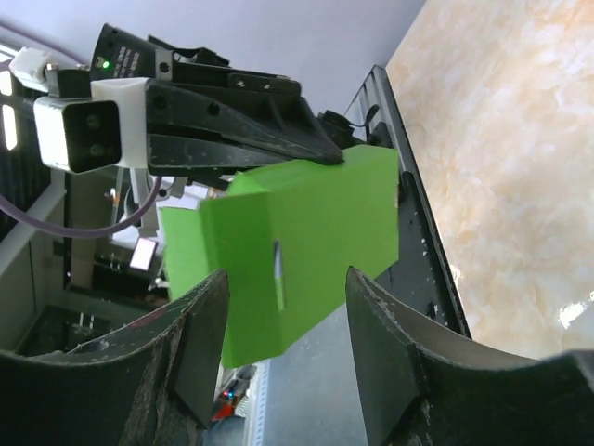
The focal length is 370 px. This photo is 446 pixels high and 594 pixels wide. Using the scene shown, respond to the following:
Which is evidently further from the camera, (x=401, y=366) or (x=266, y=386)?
(x=266, y=386)

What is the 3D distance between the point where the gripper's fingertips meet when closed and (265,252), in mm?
14

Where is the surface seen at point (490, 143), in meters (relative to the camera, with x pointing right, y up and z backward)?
(0.190, 0.081, -0.354)

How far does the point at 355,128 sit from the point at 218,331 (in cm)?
64.8

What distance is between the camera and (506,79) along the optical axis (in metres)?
0.36

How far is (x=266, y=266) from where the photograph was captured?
6.04 inches

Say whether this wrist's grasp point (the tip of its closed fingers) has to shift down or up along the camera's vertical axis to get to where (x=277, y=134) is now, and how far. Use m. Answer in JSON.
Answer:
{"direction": "up", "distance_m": 0.072}

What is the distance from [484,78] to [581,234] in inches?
8.97

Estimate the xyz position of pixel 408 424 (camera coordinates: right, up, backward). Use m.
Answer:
(0.022, -0.039, -0.071)

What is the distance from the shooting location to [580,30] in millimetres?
297

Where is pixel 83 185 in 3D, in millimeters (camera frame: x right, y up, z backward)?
(-2002, 381, -3376)

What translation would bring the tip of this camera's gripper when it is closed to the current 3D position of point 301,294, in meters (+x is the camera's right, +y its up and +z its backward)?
(0.006, -0.011, -0.018)

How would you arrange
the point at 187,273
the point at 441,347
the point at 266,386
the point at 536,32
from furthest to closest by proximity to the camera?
the point at 266,386
the point at 536,32
the point at 187,273
the point at 441,347

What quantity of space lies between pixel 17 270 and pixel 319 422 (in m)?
4.17

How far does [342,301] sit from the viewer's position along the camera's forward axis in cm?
18.9

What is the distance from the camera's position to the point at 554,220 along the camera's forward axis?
26.4 centimetres

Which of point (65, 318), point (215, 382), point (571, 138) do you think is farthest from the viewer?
point (65, 318)

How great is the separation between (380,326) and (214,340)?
0.06 metres

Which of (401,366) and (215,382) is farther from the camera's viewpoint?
(215,382)

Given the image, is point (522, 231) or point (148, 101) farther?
point (522, 231)

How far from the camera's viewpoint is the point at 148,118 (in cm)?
21.5

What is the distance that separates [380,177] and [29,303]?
15.228ft

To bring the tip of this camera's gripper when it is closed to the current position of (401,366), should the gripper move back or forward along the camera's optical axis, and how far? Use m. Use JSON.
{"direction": "back", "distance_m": 0.074}

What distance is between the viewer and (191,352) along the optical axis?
0.09 meters

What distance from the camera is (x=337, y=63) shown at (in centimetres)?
74.8

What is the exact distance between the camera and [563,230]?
25.5 centimetres

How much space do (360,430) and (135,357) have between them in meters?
0.40
